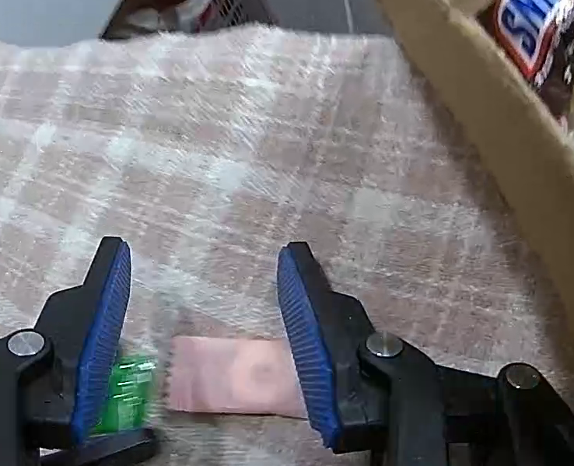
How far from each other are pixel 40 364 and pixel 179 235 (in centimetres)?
7.9

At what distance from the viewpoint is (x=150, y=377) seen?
0.13 meters

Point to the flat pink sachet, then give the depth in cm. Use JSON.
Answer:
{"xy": [235, 386], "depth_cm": 12.6}

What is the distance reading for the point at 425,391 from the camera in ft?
0.24

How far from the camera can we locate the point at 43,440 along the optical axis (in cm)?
6.6

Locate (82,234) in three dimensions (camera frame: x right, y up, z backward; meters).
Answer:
(-0.072, -0.002, -0.161)

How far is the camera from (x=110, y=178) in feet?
0.54

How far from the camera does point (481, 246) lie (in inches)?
4.65

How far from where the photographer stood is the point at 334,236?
132mm

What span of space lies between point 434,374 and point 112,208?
124 millimetres

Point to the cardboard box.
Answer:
(491, 108)

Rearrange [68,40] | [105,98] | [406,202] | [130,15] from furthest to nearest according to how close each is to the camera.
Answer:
[130,15]
[68,40]
[105,98]
[406,202]

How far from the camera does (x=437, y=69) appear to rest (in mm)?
109

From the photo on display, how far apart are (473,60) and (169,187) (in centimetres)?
10.8

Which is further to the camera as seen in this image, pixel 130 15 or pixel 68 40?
pixel 130 15

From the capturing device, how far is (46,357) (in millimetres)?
74

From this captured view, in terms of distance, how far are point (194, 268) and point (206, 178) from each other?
0.097ft

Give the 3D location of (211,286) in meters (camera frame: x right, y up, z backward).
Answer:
(-0.022, -0.016, -0.139)

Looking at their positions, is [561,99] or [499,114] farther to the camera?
[561,99]
